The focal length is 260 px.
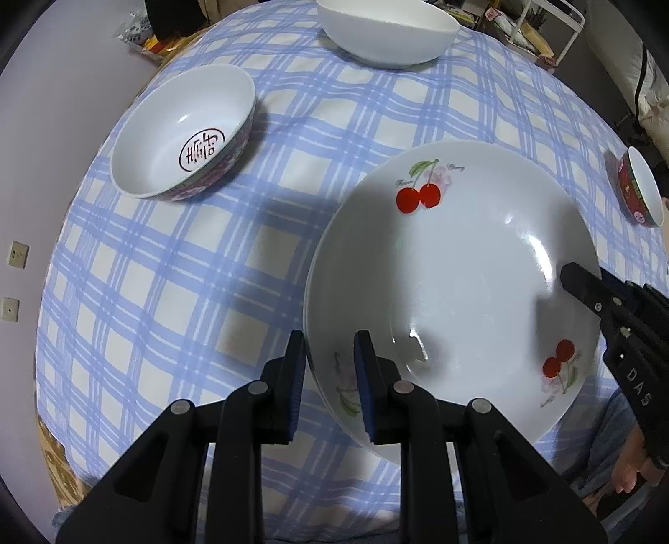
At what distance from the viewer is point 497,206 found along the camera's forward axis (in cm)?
13.2

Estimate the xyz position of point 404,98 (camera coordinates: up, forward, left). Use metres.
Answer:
(0.143, 0.172, -0.061)

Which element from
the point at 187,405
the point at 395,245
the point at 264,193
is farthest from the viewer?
the point at 264,193

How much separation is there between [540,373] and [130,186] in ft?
0.965

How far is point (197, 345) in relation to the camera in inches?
5.73

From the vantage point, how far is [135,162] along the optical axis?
5.51 inches

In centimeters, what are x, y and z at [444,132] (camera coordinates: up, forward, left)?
(10.8, 16.5, -8.8)

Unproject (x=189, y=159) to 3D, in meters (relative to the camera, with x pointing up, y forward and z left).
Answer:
(0.087, 0.164, 0.109)

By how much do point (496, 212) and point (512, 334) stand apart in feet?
0.249

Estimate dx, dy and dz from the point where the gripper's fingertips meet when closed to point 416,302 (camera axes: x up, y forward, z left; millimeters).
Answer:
(18, 7, -48)

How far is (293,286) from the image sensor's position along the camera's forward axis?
0.502 feet

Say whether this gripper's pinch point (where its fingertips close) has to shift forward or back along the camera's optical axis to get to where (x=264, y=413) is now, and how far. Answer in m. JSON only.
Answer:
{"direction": "back", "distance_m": 0.061}

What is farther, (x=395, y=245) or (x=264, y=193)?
(x=264, y=193)

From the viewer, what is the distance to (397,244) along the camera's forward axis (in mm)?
138

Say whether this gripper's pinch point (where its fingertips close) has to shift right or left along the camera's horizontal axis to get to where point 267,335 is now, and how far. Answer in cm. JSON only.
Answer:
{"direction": "left", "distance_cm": 3.8}

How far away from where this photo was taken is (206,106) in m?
0.155

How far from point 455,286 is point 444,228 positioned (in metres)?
0.034

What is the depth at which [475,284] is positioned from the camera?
135 millimetres

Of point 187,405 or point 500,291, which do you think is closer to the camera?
point 187,405

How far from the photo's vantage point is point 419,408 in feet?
0.213

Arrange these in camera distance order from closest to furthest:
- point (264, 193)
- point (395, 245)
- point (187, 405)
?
point (187, 405) < point (395, 245) < point (264, 193)

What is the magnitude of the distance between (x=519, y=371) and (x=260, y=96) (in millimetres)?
278

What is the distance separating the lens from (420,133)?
166 millimetres

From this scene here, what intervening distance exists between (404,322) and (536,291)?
0.093 m

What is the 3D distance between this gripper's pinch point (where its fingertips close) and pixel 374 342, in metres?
0.023

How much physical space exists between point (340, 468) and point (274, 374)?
10.4 cm

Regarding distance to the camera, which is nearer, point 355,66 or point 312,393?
point 312,393
